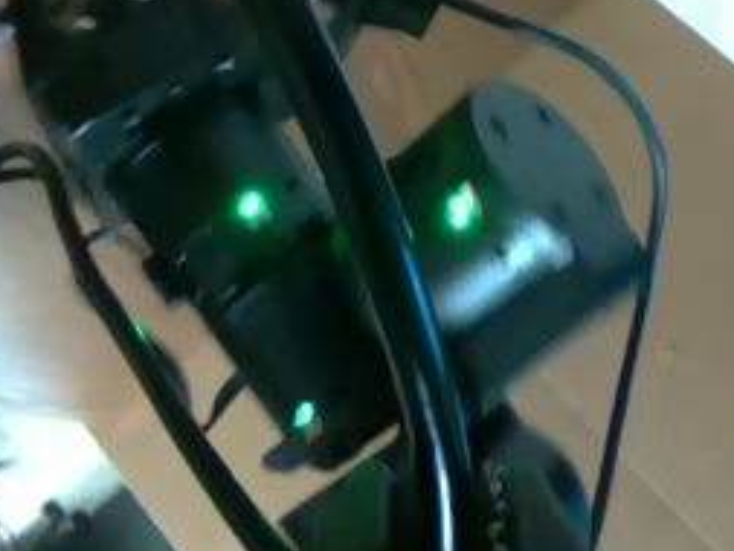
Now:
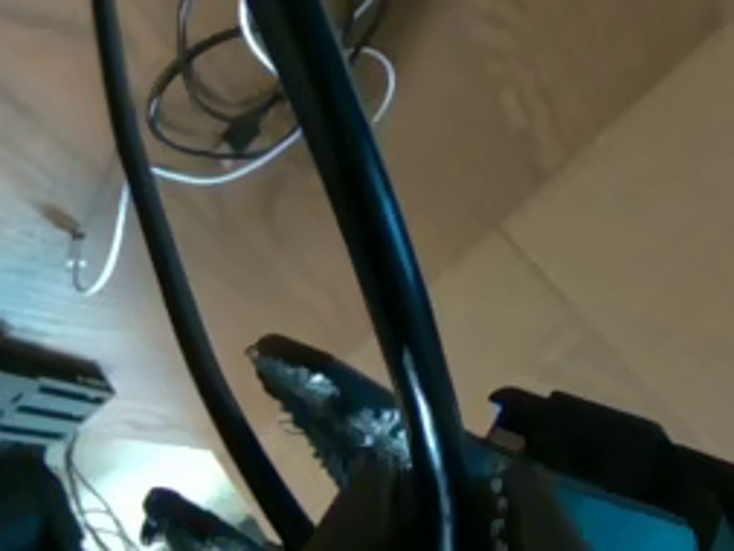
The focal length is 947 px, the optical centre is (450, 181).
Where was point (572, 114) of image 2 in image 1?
[441, 87]
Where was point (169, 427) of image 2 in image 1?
[38, 402]
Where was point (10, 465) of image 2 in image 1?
out of view
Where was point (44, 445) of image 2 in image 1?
out of view
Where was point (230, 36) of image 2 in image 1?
hidden
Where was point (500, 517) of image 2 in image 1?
on the gripper
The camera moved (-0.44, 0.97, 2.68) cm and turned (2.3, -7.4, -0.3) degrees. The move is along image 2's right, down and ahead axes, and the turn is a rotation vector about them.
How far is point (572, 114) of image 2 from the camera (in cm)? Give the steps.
In image 1: (441, 87)
Lens distortion: small
Corrected for the turn = (441, 87) rotated by (-2.3, 7.4, 0.3) degrees = (564, 125)
Parallax in y = 125 - 114 = 11 px
Pixels from centre = 125 - 181 = -56 px
Depth = (focal length * move down - pixels from centre * move ahead) / parallax = (947 * 0.97 - (-56) * 2.68) / 11 = (918.59 - (-150.08)) / 11 = 1068.67 / 11 = 97.2 cm
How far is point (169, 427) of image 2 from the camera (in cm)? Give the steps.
In image 1: (38, 402)
Lens distortion: small
Corrected for the turn = (38, 402) rotated by (-2.3, 7.4, 0.3) degrees = (172, 430)
Parallax in x = 172 - 169 = 3 px, too small to triangulate
Depth: about 87.8 cm
